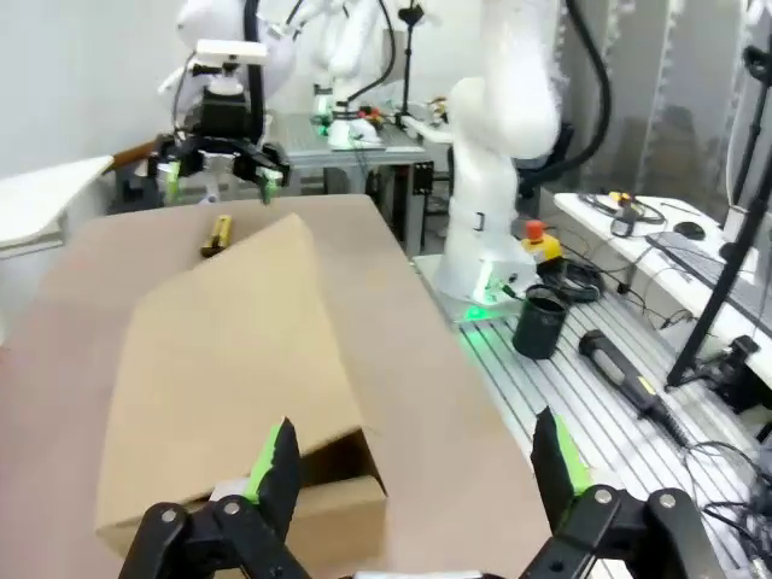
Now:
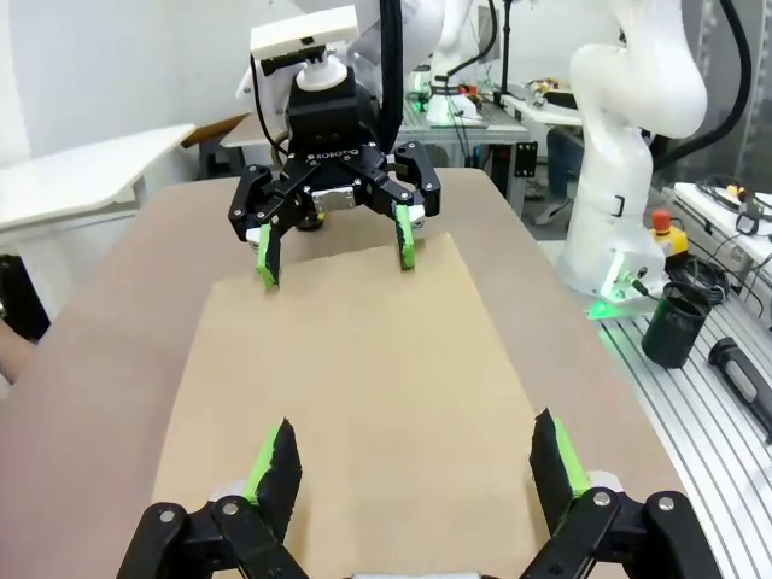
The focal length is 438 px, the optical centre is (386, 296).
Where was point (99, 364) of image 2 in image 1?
[44, 377]
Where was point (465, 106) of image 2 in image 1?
[364, 130]
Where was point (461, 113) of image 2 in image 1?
[360, 137]
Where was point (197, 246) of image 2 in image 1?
[118, 274]
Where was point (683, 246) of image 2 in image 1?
[556, 252]
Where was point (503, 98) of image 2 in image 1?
[403, 119]
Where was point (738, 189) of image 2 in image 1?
[620, 195]
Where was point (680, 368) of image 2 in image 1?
[549, 359]
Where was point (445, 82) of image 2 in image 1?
[346, 107]
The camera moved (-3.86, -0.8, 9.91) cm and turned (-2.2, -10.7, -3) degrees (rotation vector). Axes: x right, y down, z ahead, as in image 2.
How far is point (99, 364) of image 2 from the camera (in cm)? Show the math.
In image 1: (44, 377)
Lens distortion: too large to triangulate
Depth by eye ≈ 35.6 cm
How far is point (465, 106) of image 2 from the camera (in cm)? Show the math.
In image 1: (364, 130)
Lens distortion: too large to triangulate
Depth by eye ≈ 155.1 cm
